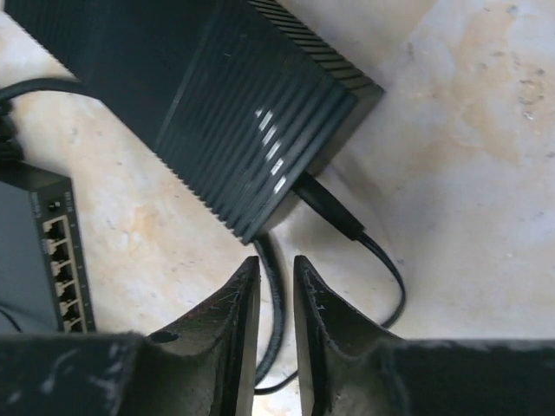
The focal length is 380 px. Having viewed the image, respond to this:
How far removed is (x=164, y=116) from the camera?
5.25 inches

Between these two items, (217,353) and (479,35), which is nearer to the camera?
(217,353)

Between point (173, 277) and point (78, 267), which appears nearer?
point (173, 277)

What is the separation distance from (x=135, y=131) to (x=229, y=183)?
4.5 centimetres

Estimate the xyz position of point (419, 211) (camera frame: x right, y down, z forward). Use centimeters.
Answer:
(4.9, 0.1, 12.8)

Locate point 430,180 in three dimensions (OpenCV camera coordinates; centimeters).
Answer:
(5.1, -0.9, 12.3)

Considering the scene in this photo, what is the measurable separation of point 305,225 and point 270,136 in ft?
0.161

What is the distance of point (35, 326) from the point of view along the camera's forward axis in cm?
24.7

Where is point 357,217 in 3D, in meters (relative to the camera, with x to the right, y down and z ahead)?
(0.030, 0.004, 0.140)

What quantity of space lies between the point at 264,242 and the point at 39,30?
0.123 metres

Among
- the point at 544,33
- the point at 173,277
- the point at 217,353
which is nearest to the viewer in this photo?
the point at 217,353

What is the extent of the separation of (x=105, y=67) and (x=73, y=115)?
0.072 meters

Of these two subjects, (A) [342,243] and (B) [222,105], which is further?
(A) [342,243]

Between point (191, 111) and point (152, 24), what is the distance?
0.099 ft

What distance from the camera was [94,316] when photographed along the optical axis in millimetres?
255

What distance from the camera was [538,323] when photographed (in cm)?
12.1

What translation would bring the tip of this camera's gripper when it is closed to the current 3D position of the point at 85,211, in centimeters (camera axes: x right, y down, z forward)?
(-11.1, -2.0, 7.1)

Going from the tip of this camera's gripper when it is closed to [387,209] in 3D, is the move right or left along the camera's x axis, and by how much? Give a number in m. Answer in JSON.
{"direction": "right", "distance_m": 0.039}

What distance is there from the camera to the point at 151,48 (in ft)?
0.416

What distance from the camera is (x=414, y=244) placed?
133 millimetres

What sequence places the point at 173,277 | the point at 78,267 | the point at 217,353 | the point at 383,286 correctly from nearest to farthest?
the point at 217,353, the point at 383,286, the point at 173,277, the point at 78,267

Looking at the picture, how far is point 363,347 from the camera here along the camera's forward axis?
67 millimetres

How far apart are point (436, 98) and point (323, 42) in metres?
0.040

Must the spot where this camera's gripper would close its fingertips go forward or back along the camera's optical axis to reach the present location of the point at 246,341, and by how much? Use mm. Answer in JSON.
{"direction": "back", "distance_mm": 55}

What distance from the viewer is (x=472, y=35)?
0.105 meters

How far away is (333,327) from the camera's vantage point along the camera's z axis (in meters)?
0.079

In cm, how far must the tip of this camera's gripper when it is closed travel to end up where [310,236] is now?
1.7
